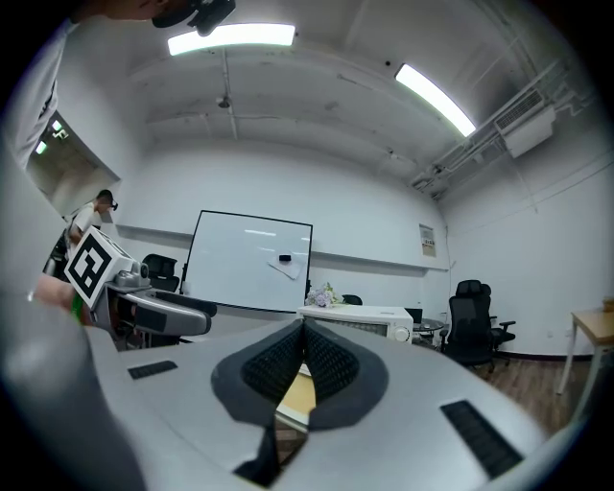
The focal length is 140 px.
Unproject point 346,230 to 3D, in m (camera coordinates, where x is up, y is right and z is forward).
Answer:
(0.210, 0.489, 1.725)

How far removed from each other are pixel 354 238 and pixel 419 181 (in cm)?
187.3

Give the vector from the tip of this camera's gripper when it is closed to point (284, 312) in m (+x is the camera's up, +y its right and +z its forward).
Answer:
(-0.528, -0.194, 1.129)

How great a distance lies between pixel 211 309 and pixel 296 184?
1.79 metres

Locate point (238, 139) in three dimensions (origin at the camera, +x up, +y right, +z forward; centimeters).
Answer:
(162.3, -102.1, 175.1)

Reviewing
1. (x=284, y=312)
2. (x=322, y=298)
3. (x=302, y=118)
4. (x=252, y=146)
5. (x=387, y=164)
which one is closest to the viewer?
(x=322, y=298)

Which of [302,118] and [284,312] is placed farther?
[302,118]

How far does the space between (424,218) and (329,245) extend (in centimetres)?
195.8

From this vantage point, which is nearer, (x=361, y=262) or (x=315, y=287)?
(x=315, y=287)

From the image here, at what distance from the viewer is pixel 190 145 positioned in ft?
5.19

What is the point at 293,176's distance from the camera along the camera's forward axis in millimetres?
1755

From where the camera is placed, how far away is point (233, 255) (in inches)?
49.03

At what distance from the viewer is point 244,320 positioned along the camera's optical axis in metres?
1.35

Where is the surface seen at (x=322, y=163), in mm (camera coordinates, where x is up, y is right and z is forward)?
(1220, 233, 1912)

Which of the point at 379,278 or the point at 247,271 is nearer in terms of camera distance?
the point at 247,271

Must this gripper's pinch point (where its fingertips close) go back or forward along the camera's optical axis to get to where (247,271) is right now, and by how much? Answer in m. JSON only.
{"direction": "forward", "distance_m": 1.136}

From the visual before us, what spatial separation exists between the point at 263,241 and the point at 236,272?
381 mm

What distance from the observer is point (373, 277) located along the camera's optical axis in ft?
5.80

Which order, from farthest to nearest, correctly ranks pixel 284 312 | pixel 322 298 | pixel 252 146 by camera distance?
pixel 252 146 → pixel 284 312 → pixel 322 298

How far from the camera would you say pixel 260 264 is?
128.1 centimetres

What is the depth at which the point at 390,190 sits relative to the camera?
208.4 cm

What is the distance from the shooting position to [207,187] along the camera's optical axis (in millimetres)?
1499

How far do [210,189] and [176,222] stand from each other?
22.22 inches

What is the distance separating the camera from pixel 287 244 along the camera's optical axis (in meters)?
1.38

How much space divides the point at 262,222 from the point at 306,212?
555 mm

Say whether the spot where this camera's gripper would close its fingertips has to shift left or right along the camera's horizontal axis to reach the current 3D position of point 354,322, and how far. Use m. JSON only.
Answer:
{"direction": "right", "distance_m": 0.171}

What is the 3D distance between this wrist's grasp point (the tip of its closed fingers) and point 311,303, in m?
0.58
